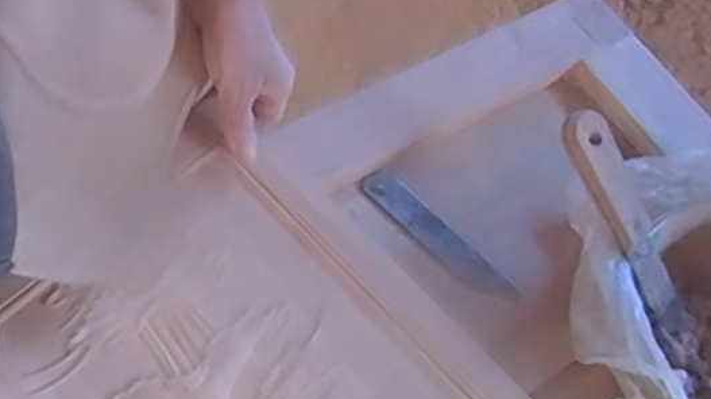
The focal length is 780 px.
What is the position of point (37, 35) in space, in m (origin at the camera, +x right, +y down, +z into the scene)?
(-0.144, -0.074, 0.339)

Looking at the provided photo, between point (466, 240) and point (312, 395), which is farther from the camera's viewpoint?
point (466, 240)

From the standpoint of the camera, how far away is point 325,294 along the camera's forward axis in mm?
515

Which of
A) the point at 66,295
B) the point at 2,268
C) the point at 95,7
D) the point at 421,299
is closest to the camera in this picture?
the point at 2,268

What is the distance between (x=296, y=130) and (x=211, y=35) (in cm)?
11.5

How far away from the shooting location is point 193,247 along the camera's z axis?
20.11 inches

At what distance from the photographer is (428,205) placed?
58.2 centimetres

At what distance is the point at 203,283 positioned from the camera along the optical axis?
0.503m

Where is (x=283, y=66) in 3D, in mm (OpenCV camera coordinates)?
(-47, -87, 504)

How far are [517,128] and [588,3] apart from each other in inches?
5.49

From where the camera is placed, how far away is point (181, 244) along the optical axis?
20.03 inches

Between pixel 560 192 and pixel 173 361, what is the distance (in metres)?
0.306

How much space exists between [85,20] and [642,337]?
0.378 meters

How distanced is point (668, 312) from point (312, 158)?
265 millimetres

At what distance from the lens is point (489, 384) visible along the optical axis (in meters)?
0.509

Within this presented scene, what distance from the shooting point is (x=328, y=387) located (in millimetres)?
490

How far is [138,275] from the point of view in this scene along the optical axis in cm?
49.4

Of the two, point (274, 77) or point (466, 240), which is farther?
point (466, 240)

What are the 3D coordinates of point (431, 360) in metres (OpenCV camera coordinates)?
(0.048, 0.104, 0.510)

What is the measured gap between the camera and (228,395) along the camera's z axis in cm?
47.6

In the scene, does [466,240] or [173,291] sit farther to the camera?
[466,240]

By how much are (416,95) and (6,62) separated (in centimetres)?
34.2

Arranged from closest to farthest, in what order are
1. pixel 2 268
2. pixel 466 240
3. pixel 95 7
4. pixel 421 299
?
pixel 2 268 → pixel 95 7 → pixel 421 299 → pixel 466 240
